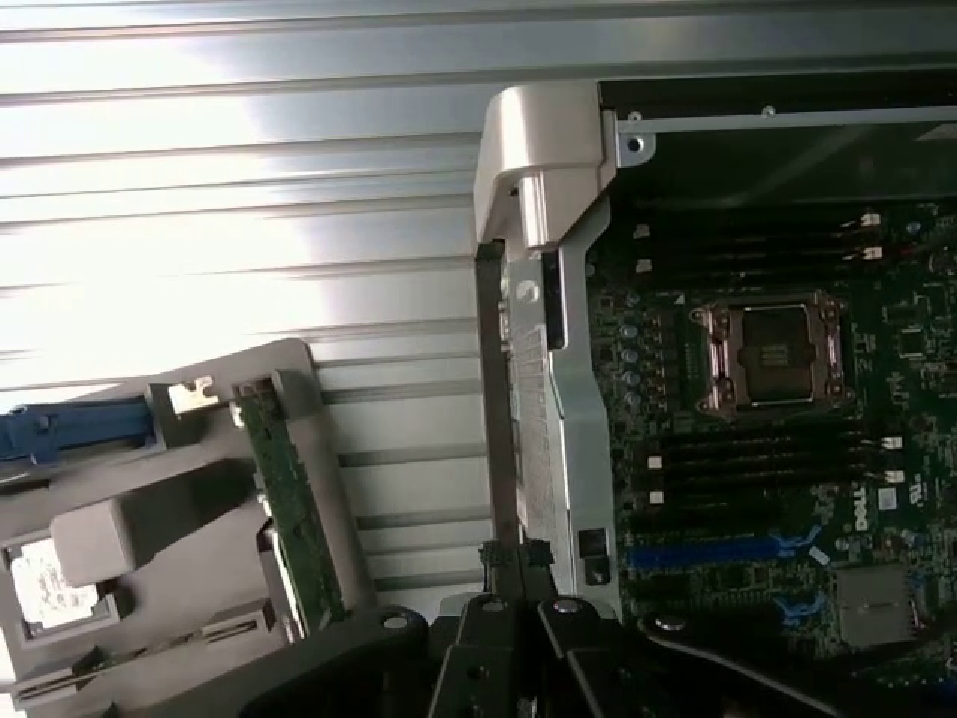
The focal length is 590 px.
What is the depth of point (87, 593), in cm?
33.6
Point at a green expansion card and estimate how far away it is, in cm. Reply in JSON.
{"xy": [284, 477], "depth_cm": 30.5}
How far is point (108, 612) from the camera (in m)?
0.34
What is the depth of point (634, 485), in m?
0.35
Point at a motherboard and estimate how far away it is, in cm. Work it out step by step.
Pixel: (775, 347)
Edge pixels: (771, 211), (771, 634)
Span in pixels = 634 - 211 = 423 px
Actual span ≈ 26.1 cm
Distance from the camera = focal length · actual span / span in pixels = 590 · 26.1 / 423 = 36.4 cm
